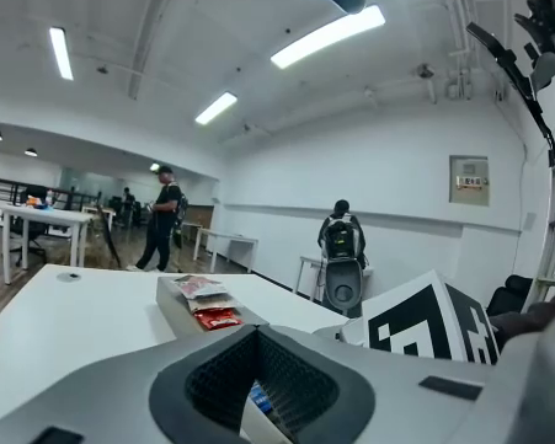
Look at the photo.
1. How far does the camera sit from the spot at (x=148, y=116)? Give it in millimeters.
Estimated at 3222 mm.
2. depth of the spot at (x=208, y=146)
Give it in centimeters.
It's about 435.1 cm away.
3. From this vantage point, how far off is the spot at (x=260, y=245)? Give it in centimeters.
I'd estimate 363.9 cm.
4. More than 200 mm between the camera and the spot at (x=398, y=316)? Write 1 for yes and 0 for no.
0
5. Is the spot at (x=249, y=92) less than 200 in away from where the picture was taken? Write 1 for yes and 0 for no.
1
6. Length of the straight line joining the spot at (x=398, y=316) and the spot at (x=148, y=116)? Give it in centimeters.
~486.7 cm
